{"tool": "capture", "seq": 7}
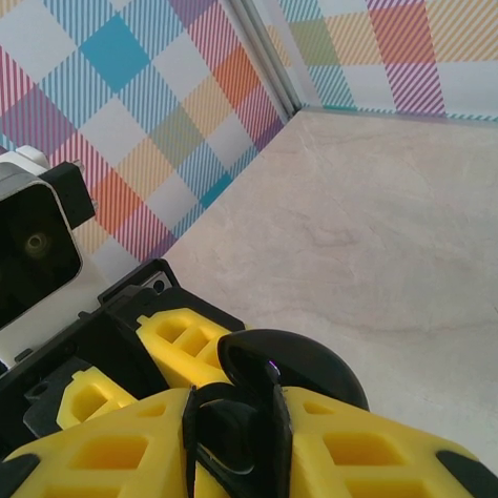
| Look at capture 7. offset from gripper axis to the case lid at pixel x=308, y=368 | Right: 1.8 cm / up: 0.2 cm. |
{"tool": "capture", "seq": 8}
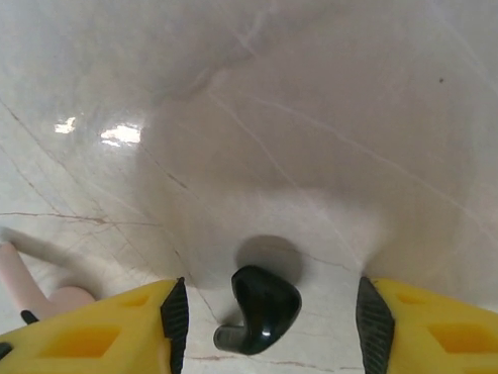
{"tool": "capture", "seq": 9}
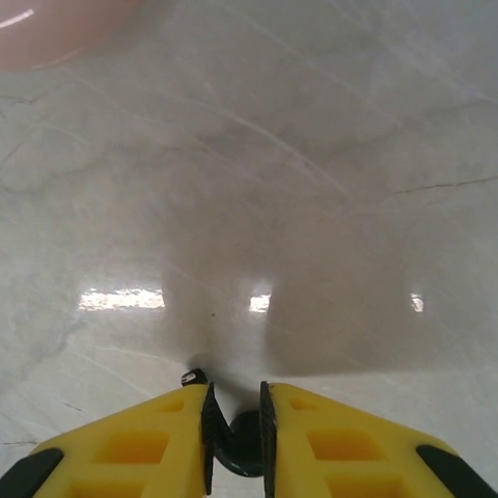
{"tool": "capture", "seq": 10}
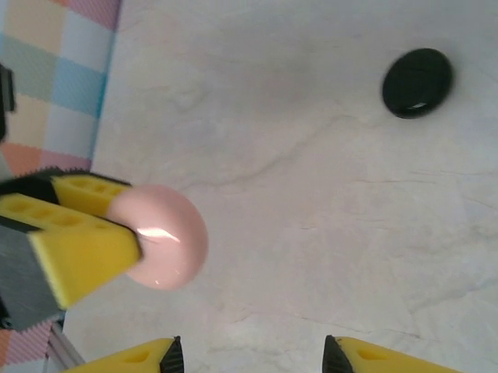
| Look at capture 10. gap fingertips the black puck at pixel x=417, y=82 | 23.9 cm. |
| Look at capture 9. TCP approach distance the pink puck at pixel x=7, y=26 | 1.1 cm. |
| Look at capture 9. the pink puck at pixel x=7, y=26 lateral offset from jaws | Left: 4.0 cm. |
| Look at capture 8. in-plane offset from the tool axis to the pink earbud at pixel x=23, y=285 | Left: 6.0 cm / up: 0.1 cm. |
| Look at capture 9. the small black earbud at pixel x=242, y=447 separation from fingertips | 1.6 cm. |
